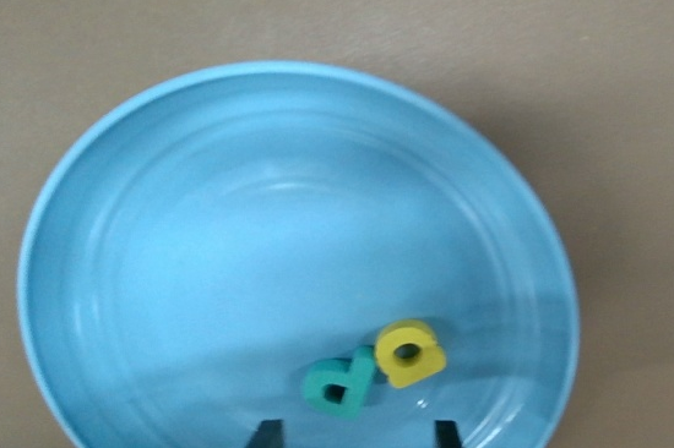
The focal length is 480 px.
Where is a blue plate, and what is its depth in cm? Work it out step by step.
Location: (139, 211)
Opposite edges: (38, 197), (562, 414)
Apparent span = sqrt((562 - 38)^2 + (414 - 197)^2) = 567 px
Physical span: about 19.4 cm
Depth = focal length * physical span / apparent span = 480 * 19.4 / 567 = 16.4 cm
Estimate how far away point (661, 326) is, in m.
0.192
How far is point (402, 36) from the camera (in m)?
0.157
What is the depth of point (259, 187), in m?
0.170
